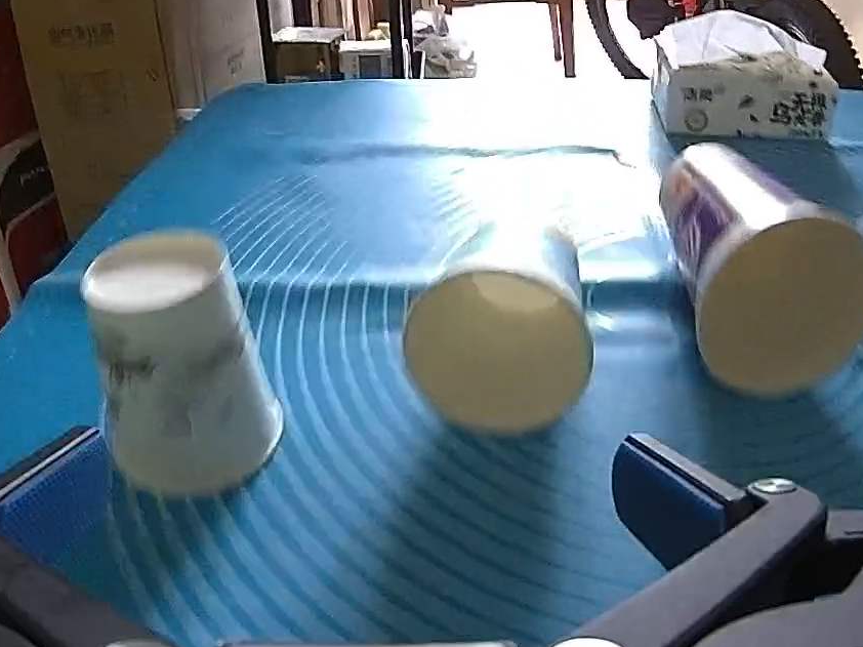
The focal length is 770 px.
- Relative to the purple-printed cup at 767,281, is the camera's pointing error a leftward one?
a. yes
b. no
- a
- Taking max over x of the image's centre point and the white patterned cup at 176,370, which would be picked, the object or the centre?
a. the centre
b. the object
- a
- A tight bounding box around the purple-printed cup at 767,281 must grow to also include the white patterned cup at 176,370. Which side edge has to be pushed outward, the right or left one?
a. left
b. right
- a
